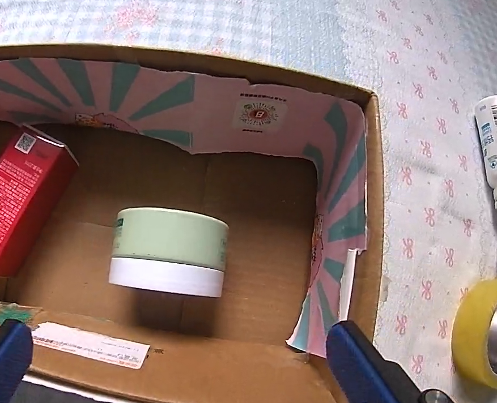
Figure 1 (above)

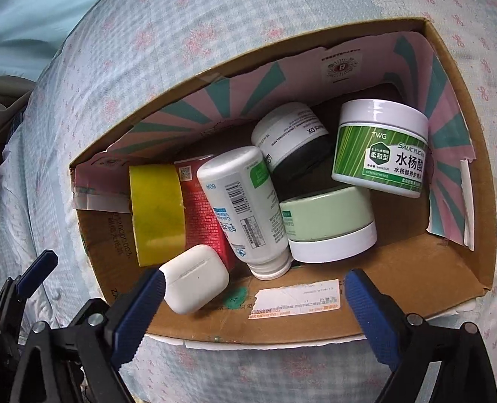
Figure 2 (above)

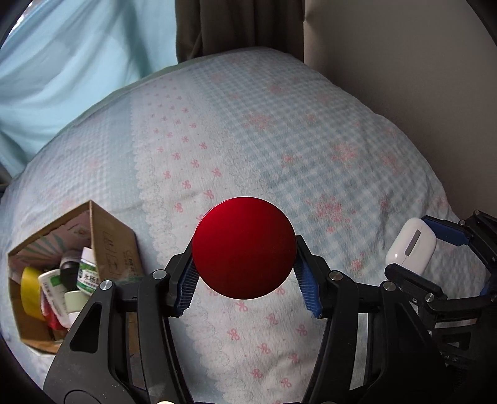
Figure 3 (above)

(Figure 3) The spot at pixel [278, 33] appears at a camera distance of 552mm.
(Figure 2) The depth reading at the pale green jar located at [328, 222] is 135mm.
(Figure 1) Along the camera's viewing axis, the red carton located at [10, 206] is 186mm out.
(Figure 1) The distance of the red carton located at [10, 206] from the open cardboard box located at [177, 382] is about 153mm.
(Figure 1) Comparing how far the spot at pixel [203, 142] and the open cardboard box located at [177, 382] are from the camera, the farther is the spot at pixel [203, 142].
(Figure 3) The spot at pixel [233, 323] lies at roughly 176mm from the camera.
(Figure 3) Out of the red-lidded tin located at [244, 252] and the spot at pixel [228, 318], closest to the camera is the red-lidded tin located at [244, 252].
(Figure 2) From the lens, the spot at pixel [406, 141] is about 110mm away.
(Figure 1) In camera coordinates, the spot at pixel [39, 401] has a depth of 189mm.
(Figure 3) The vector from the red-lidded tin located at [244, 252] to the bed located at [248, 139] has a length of 245mm.
